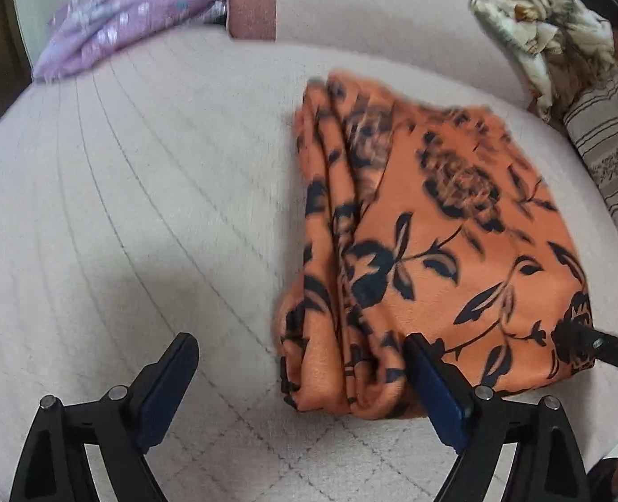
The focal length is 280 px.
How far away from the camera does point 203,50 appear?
0.320m

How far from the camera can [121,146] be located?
0.186 m

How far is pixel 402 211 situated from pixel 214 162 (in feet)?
0.449

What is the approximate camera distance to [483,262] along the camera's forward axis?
0.135 meters

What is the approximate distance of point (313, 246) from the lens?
0.145m

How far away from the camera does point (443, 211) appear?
151 millimetres

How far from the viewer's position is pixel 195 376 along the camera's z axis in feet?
0.386

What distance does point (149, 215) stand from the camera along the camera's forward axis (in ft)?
0.516

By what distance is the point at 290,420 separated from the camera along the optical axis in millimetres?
115

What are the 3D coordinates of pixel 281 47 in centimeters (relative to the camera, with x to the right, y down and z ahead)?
(-4.1, -34.0, 36.2)

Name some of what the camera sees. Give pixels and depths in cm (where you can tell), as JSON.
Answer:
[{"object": "couch", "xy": [165, 177], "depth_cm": 17.5}, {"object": "striped cushion", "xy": [612, 164]}, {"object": "orange cloth", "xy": [433, 231], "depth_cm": 14.2}]

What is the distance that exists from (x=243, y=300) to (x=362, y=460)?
0.106 metres

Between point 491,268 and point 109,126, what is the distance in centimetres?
33.8

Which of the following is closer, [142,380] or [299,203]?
[142,380]

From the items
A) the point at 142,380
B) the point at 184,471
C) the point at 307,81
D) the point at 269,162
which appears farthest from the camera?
the point at 307,81

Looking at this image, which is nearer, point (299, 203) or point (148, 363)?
point (148, 363)

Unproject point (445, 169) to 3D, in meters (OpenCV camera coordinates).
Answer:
(0.098, -0.058, 0.172)

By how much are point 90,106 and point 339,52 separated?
0.396 meters
